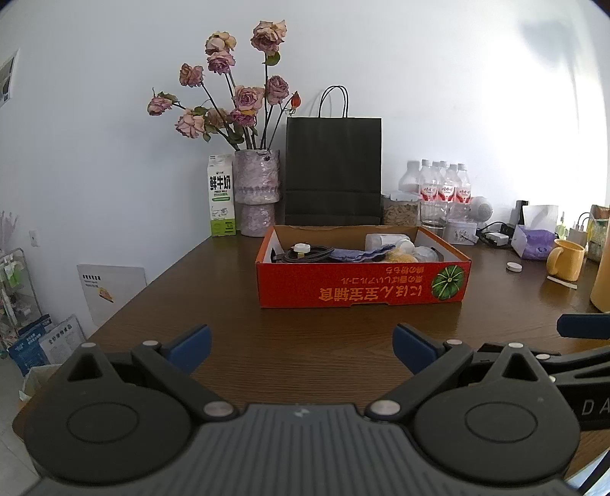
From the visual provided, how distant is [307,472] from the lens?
40 mm

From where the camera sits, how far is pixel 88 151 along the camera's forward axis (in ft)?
2.754

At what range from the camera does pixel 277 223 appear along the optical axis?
0.812m

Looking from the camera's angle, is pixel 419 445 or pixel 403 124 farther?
pixel 403 124

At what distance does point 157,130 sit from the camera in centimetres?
80.7

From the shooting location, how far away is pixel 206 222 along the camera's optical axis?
2.934 ft

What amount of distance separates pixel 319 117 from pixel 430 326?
653 mm

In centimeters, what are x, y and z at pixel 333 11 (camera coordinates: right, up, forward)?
(9.7, 76.4, 64.3)

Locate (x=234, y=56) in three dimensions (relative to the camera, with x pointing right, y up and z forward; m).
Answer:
(-0.215, 0.624, 0.715)

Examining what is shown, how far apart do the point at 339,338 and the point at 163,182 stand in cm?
81.5

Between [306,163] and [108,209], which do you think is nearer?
[306,163]

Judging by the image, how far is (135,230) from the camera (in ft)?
3.035

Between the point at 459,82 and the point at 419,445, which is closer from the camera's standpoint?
the point at 419,445

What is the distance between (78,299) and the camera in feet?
3.481

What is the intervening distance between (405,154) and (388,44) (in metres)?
0.366

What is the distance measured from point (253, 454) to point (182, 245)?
3.201 ft

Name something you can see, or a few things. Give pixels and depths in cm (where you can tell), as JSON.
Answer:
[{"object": "milk carton", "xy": [220, 200], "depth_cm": 76.8}, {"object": "white cap", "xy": [514, 267], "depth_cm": 51.5}, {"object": "black paper bag", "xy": [334, 172], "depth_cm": 71.4}, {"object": "purple cloth", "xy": [358, 254], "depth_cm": 43.5}, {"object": "yellow mug", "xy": [566, 260]}, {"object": "coiled dark cable", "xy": [308, 257]}]

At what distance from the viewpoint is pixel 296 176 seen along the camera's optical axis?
72.3cm
